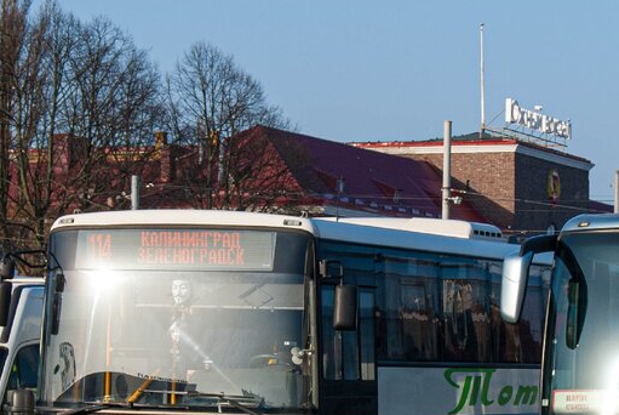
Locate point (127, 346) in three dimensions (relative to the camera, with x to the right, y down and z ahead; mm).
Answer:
(-1505, 1150, 16616)

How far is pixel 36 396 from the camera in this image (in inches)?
673

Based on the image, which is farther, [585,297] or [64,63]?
[64,63]

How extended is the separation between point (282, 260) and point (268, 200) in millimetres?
51632

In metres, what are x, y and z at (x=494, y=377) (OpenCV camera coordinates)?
(1.86, 1.70, 19.98)

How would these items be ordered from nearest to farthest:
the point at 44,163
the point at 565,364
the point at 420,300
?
1. the point at 565,364
2. the point at 420,300
3. the point at 44,163

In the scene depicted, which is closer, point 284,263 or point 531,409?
point 284,263

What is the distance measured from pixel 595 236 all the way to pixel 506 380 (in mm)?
4690

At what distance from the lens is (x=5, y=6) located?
206 ft

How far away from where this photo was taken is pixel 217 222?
54.5 feet

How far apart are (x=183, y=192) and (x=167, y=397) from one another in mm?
50687

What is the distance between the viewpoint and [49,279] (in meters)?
17.2

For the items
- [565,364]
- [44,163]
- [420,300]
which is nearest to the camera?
[565,364]

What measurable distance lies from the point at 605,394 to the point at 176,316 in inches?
142

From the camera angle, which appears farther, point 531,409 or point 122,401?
point 531,409

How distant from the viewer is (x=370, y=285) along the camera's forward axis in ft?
57.5

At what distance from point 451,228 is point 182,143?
48259 millimetres

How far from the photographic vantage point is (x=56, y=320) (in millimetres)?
16928

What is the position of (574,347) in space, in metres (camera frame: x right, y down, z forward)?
(2.07, 1.09, 15.55)

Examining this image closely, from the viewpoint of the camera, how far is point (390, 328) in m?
17.8

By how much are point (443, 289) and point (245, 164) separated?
166 feet

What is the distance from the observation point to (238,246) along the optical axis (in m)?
16.6

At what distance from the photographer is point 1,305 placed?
17.5 metres
